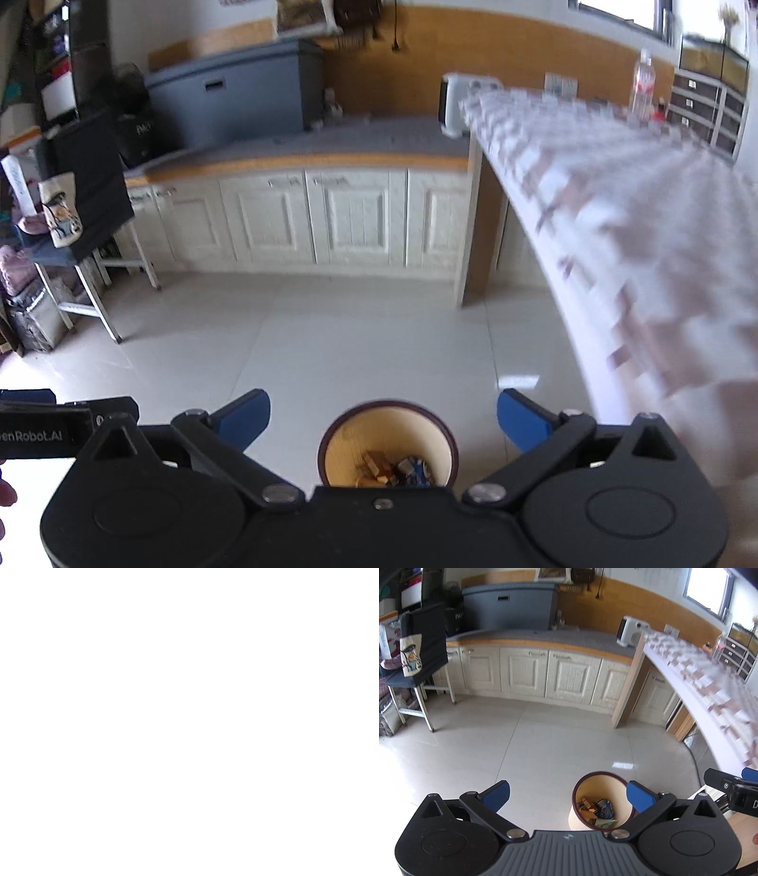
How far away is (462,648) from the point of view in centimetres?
98.1

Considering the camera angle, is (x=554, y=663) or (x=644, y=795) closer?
(x=644, y=795)

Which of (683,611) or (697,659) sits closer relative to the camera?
(697,659)

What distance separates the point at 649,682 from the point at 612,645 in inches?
14.38

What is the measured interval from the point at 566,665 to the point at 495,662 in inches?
19.90

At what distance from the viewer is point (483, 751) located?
0.951 metres

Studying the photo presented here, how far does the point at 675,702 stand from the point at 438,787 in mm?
1691

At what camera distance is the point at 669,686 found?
42.79 inches

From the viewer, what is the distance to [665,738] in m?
1.275

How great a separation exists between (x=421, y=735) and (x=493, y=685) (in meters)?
0.671

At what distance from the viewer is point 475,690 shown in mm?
1264

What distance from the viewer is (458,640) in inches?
36.16

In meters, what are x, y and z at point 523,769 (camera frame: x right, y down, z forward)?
(-0.237, 0.153, 0.916)

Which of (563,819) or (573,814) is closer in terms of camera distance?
(573,814)

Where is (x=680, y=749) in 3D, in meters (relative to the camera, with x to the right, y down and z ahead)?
(0.897, 0.068, 1.215)

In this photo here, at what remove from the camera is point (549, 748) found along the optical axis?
1.044m

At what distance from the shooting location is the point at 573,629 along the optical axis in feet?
3.892

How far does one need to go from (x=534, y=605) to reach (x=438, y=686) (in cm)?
104.6

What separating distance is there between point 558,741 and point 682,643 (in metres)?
0.902

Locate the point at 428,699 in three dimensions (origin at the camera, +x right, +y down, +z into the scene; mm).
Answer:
(-1273, -375, 1202)

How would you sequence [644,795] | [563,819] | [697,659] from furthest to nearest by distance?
[563,819], [697,659], [644,795]

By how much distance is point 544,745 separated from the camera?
1.051 meters

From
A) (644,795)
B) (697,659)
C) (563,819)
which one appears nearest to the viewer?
(644,795)
